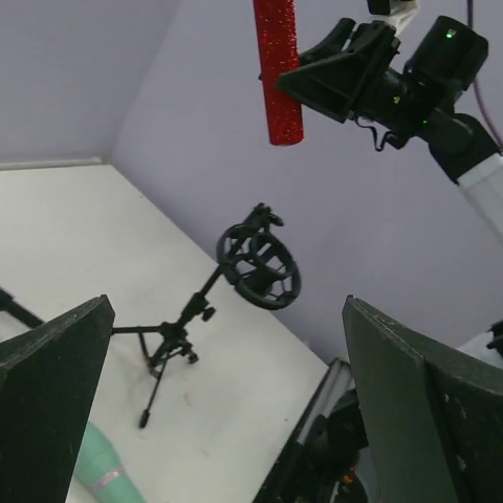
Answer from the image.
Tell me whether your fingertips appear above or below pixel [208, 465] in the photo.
Above
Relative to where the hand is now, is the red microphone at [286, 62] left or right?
right
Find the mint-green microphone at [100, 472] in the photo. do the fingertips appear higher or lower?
Higher
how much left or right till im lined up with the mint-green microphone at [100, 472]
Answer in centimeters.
14.5 left
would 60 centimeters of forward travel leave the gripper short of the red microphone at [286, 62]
No
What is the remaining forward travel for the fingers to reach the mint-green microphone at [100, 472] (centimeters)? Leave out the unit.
1.9
